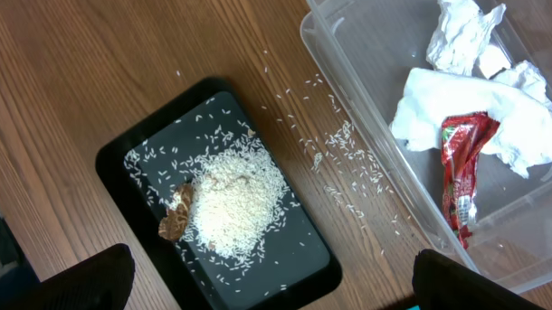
Determine whether the spot at (225, 206) is positioned at a distance of less than 8 inches from the camera. Write 1 for yes and 0 for no.

0

Please estimate how far the spot at (272, 184) lies from the spot at (219, 231). (in inches)

3.5

Quick one: depth of the spot at (48, 145) in inches?

15.0

What distance is there between the spot at (79, 185) and the spot at (545, 89) in inches?

21.5

How far back from the lens is the spot at (219, 231) in inches?

14.3

